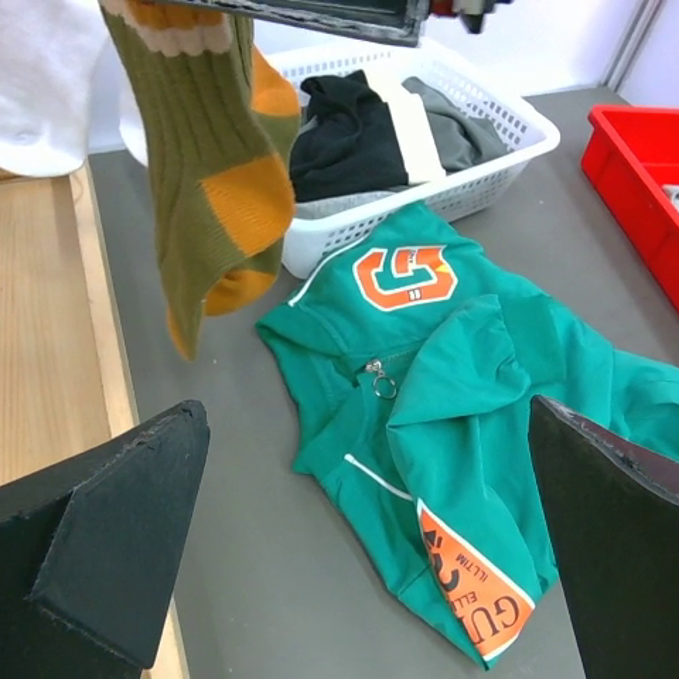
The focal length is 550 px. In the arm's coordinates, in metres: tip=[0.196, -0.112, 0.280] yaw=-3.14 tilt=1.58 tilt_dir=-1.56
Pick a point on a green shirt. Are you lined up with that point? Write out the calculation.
Green shirt: pixel (467, 369)
Where the gripper would land if it went straight down: (314, 638)
Offset right in the image ≈ 0.099 m
Offset up in the image ≈ 0.171 m
Image right, in the arm's axes = (cos(yaw), sin(yaw)) = (cos(-3.14), sin(-3.14)) = (-1.000, -0.002)
Image up, in the arm's axes = (-sin(yaw), cos(yaw)) = (0.002, -1.000)
Move = offset right * image right + offset up * image up = 0.099 * (-1.000, -0.002) + 0.171 * (0.002, -1.000) = (-0.099, -0.171) m
New position = tip + move = (0.196, -0.112) + (-0.099, -0.171) = (0.097, -0.283) m
Length of the move = sqrt((-0.099)^2 + (-0.171)^2) = 0.198 m
Lined up (within 0.02 m)? 0.198 >= 0.02, so no
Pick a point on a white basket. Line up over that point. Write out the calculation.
White basket: pixel (309, 245)
Where the gripper would land if it went straight down: (314, 638)
Offset right in the image ≈ -0.029 m
Offset up in the image ≈ 0.288 m
Image right, in the arm's axes = (cos(yaw), sin(yaw)) = (cos(-3.14), sin(-3.14)) = (-1.000, -0.002)
Image up, in the arm's axes = (-sin(yaw), cos(yaw)) = (0.002, -1.000)
Move = offset right * image right + offset up * image up = -0.029 * (-1.000, -0.002) + 0.288 * (0.002, -1.000) = (0.030, -0.288) m
New position = tip + move = (0.196, -0.112) + (0.030, -0.288) = (0.226, -0.400) m
Length of the move = sqrt(0.030^2 + (-0.288)^2) = 0.290 m
Lined up to begin with (within 0.02 m)? 0.290 >= 0.02, so no
